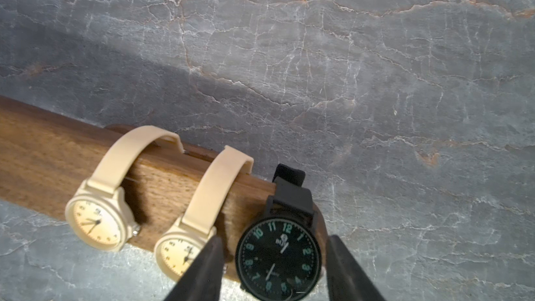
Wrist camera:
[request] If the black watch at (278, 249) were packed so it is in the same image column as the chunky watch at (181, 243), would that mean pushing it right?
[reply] no
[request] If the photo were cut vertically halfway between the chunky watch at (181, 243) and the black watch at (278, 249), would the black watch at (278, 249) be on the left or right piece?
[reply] right
